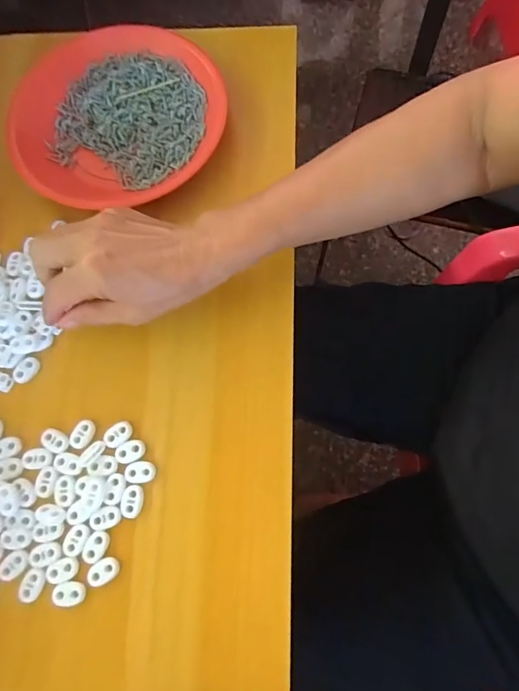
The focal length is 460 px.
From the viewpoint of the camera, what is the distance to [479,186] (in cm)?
32.6

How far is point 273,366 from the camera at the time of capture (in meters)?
0.372

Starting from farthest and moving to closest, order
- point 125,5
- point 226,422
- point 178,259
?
1. point 125,5
2. point 226,422
3. point 178,259

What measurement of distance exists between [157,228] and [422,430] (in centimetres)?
31.2

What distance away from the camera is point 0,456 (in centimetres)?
35.5

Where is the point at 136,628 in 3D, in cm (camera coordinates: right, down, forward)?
(-8.2, 18.9, 31.5)

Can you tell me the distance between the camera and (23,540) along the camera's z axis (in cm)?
33.9

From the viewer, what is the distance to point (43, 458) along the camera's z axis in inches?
13.92

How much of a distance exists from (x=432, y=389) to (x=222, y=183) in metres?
0.273

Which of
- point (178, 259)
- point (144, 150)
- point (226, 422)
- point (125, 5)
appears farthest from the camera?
point (125, 5)

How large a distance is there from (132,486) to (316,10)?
1.269 m

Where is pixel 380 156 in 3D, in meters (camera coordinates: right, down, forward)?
(0.088, -0.136, 0.323)

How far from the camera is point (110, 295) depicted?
323mm

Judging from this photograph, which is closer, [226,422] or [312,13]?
[226,422]

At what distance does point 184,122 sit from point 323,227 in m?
0.182

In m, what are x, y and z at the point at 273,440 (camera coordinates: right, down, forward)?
(0.011, 0.073, 0.356)

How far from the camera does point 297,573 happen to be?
0.433 meters

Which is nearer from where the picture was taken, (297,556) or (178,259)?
(178,259)

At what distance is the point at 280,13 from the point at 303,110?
0.340 m

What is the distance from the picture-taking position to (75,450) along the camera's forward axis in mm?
354

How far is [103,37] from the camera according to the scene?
431mm

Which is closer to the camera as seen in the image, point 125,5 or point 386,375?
point 386,375

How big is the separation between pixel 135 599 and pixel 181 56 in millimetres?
461
